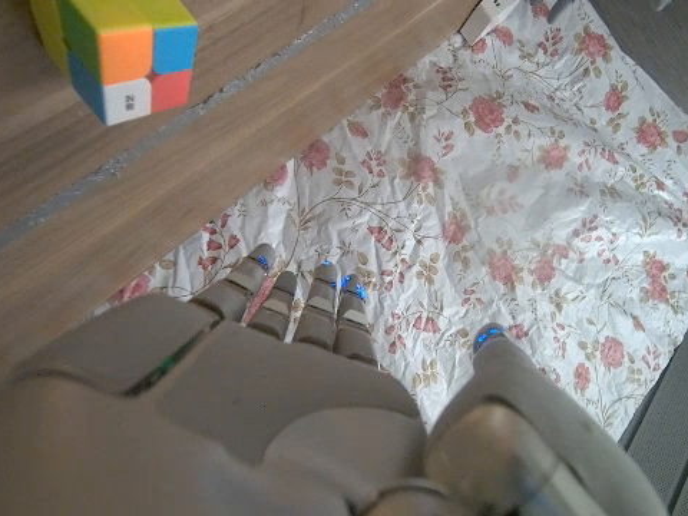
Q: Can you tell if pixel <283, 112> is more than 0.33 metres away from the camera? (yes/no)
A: yes
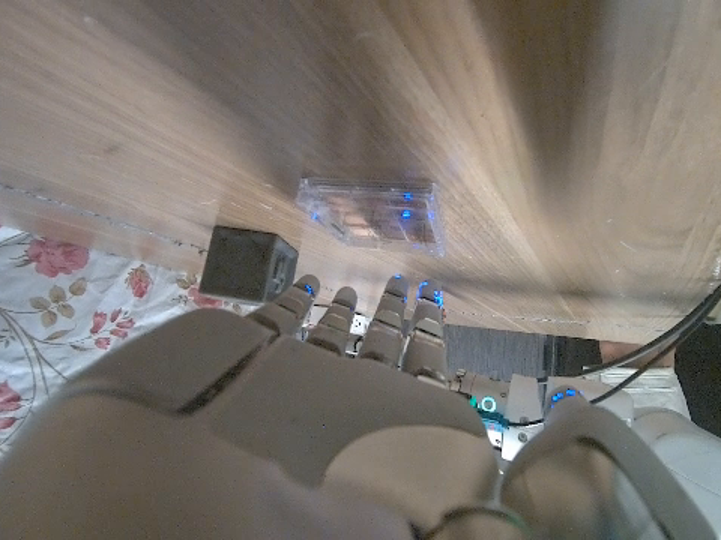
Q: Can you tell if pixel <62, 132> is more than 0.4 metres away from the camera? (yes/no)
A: no
